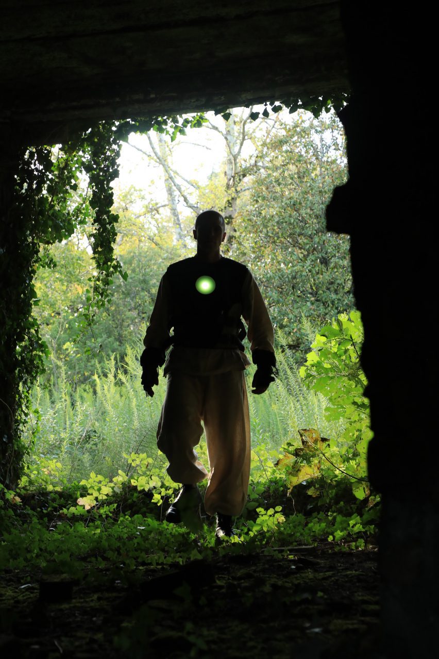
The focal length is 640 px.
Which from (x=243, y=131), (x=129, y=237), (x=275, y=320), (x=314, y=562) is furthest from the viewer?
(x=129, y=237)

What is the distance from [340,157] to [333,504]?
34.3ft

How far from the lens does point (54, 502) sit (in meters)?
5.85

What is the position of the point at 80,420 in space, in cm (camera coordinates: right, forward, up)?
(-173, 791, -113)

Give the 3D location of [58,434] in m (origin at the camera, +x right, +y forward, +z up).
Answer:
(-1.96, 7.76, -1.29)

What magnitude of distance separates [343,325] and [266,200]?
9.43 meters

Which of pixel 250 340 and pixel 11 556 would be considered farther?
pixel 250 340

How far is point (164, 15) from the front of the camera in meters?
3.89

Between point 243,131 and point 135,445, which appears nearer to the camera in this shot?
point 135,445

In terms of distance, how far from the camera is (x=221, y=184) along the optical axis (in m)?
20.1

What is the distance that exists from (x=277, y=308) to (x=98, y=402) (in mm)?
5071

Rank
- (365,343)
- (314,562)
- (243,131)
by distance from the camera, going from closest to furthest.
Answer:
(365,343) → (314,562) → (243,131)

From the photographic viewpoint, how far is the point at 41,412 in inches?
348

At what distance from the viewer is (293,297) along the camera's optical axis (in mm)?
12516

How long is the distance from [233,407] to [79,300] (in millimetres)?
14253

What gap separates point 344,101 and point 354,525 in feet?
10.9

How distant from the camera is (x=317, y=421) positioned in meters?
6.36

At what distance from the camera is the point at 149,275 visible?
18.5m

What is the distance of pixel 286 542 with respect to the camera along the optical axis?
386cm

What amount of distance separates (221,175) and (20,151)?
21.7 m

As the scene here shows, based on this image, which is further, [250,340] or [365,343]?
[250,340]

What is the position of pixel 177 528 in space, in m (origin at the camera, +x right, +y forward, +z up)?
(-0.29, 4.33, -1.36)

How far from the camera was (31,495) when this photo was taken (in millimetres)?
5871
